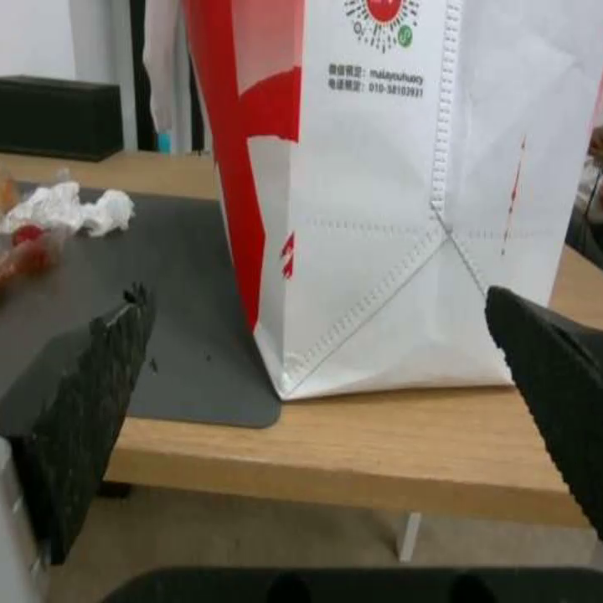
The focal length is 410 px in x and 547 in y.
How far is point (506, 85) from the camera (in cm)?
24.8
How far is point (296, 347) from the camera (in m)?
0.277
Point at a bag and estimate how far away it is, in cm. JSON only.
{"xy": [409, 192], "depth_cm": 25.5}
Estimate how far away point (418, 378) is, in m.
0.290
